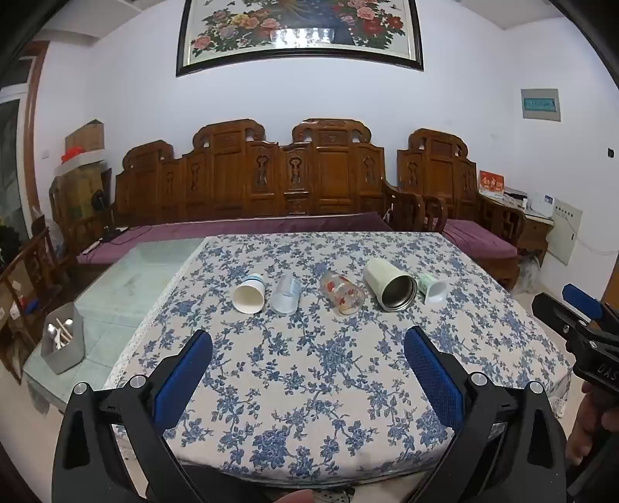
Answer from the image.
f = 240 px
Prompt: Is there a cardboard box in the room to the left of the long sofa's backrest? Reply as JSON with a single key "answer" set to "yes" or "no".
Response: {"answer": "yes"}

Prompt: Looking at this photo, would you say the white paper cup at [249, 296] is nearer to the camera than the carved wooden sofa at [271, 182]?
Response: yes

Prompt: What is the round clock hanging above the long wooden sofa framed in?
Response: It's a framed flower picture, not a clock.

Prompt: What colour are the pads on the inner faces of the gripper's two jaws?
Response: The pads are blue.

Prompt: Compute the depth difference, the surface at [331, 238] minus the floral tablecloth at [309, 379]. Reply in plain English.
Response: Roughly 51.7 centimeters.

Prompt: How far does the small pale green cup at [434, 289] lie from the point of view of this shot? Reply in plain English.
Response: It's 51.4 centimeters away.

